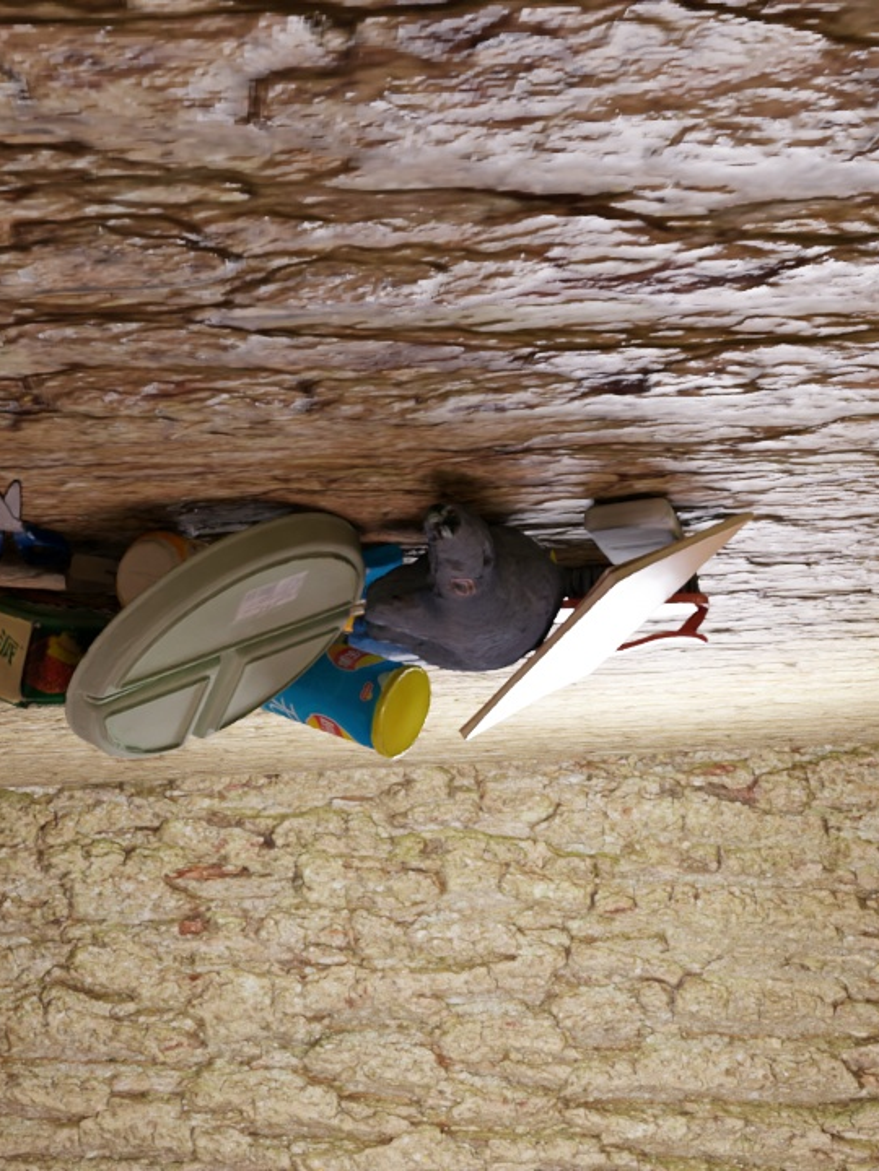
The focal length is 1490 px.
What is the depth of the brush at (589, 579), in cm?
117.3
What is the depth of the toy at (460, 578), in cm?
102.9
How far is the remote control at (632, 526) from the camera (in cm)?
100.7
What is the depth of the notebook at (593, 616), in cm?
104.4
